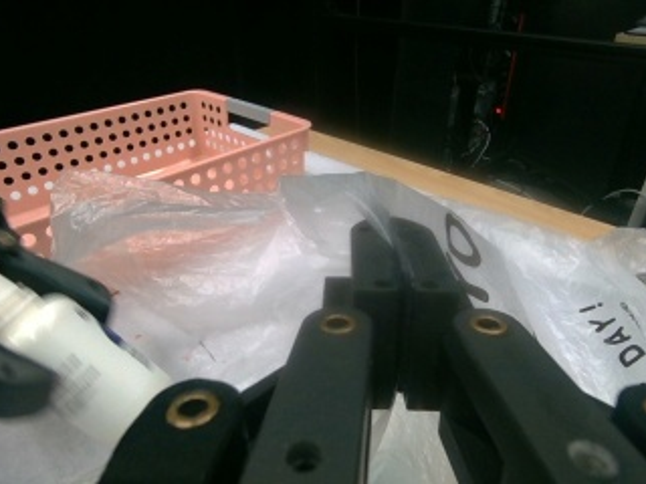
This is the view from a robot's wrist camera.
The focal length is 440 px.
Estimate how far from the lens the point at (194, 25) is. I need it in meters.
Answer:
1.308 meters
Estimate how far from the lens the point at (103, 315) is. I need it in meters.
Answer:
0.165 meters
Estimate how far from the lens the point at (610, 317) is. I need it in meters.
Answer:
0.261 meters
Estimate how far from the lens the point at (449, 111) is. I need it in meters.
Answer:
1.632 meters
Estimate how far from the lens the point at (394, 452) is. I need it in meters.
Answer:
0.215 meters
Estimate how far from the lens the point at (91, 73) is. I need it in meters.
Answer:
1.112 meters
